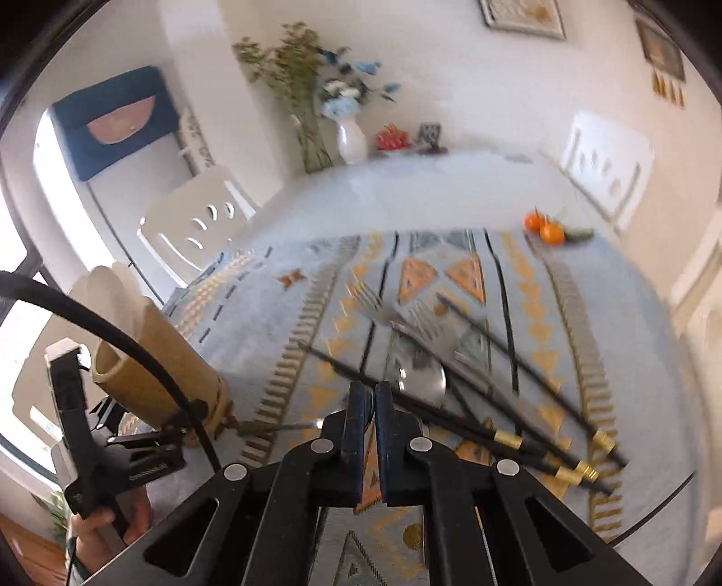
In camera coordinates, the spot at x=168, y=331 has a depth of 194 mm.
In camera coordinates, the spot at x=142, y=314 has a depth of 172 mm.
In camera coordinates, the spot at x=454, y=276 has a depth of 289 mm.
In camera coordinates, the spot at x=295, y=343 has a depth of 281 mm.
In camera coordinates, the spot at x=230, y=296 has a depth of 377 mm.
